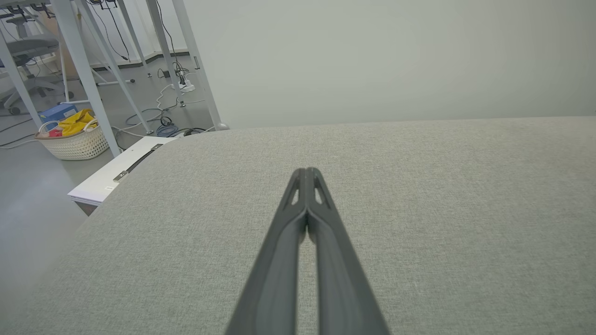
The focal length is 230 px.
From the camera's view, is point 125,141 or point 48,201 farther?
point 125,141

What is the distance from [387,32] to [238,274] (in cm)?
58.6

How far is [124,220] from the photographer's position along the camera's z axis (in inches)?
11.93

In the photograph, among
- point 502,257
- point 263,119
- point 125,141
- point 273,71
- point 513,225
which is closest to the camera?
point 502,257

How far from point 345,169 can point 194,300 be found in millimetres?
237

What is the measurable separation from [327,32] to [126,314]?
2.023 feet

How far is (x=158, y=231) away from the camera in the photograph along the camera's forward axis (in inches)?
10.97

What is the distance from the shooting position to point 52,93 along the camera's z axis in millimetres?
2035

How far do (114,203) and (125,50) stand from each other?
2.681 meters

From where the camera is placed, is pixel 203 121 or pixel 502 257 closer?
pixel 502 257

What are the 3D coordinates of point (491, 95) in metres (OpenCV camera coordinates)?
(0.526, -0.174, 0.594)

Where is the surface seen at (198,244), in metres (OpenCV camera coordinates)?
(-0.113, 0.097, 0.258)

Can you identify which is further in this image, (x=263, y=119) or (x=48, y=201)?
(x=48, y=201)

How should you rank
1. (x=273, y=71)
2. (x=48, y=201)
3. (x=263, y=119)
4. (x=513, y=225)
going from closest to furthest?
(x=513, y=225), (x=273, y=71), (x=263, y=119), (x=48, y=201)

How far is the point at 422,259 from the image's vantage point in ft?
0.714

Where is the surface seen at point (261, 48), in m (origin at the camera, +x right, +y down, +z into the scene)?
(-0.092, -0.291, 0.587)

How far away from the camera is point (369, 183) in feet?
0.985

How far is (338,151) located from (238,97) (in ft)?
1.448

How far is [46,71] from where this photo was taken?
2.009 m

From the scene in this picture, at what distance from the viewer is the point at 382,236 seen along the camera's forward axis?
0.790 ft

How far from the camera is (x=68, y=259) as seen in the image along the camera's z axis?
268 mm

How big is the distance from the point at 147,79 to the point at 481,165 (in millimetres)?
2655

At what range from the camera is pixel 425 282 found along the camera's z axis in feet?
0.666
